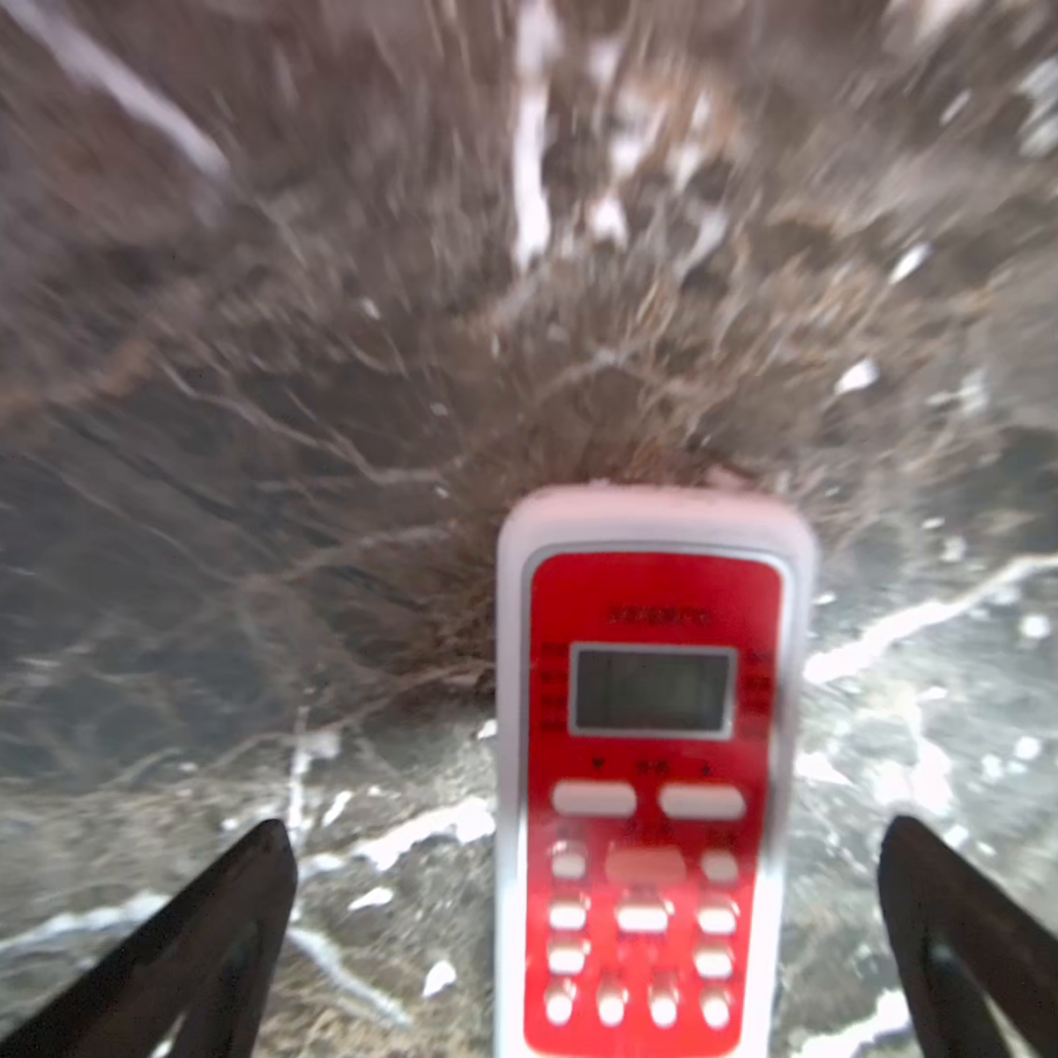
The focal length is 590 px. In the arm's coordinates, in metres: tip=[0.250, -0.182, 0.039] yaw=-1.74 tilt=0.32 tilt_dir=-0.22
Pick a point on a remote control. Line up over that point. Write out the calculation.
Remote control: pixel (650, 778)
Spot straight below the gripper: (573, 804)
Error right in the image ≈ 0.013 m
Error up in the image ≈ 0.004 m
Image right, in the arm's axes = (cos(yaw), sin(yaw)) = (cos(-1.74), sin(-1.74)) = (-0.168, -0.986)
Image up, in the arm's axes = (-sin(yaw), cos(yaw)) = (0.986, -0.168)
Move = error right × image right + error up × image up = 0.013 × (-0.168, -0.986) + 0.004 × (0.986, -0.168) = (0.002, -0.013) m
Goal = tip + move = (0.250, -0.182) + (0.002, -0.013) = (0.252, -0.195) m
Distance to move = √(0.002² + (-0.013)²) = 0.013 m
Lined up before the move (within 0.02 m)? 0.013 < 0.02, so yes
